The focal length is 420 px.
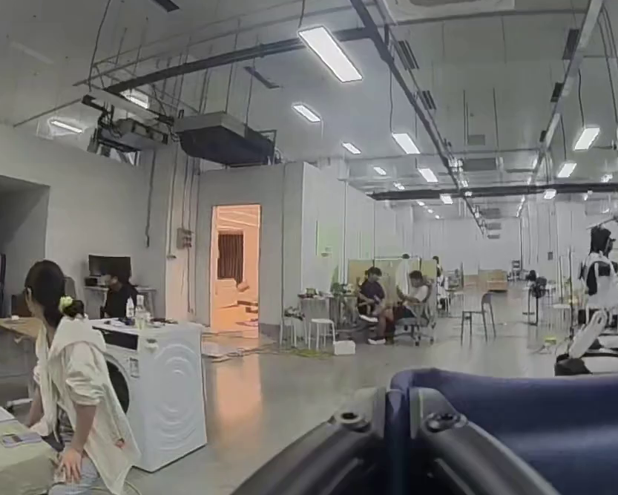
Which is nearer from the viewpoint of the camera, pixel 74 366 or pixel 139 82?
pixel 74 366

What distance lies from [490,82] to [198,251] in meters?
6.66

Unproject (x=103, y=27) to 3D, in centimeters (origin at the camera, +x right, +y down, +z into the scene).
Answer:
(-392.6, -379.7, 651.3)

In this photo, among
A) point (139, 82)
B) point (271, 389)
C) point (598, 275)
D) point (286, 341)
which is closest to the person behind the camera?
point (598, 275)

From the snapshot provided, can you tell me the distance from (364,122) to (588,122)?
4490mm

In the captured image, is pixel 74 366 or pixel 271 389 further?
pixel 271 389

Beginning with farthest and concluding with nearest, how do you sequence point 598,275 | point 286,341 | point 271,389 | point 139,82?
point 286,341
point 139,82
point 271,389
point 598,275

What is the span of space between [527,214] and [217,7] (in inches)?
261.69

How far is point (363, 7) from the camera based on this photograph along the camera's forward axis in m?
3.58

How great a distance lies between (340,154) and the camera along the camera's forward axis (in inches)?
340.31

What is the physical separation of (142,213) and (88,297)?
203.6 cm

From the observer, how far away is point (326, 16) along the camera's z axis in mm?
5723

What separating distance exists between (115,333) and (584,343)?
3668 millimetres

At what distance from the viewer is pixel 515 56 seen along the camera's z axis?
253.46 inches

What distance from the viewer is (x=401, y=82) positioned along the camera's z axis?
528.4 cm

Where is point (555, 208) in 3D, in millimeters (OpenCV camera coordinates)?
(4639, -689, 7018)

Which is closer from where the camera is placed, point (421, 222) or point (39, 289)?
point (39, 289)

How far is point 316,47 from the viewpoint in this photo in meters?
4.00

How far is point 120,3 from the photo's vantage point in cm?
586.8

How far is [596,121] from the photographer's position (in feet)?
19.50

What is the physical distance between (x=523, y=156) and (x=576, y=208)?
5.172 feet

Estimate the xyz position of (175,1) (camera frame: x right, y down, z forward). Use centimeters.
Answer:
(-232.5, -382.5, 588.9)

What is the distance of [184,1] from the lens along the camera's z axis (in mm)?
5887
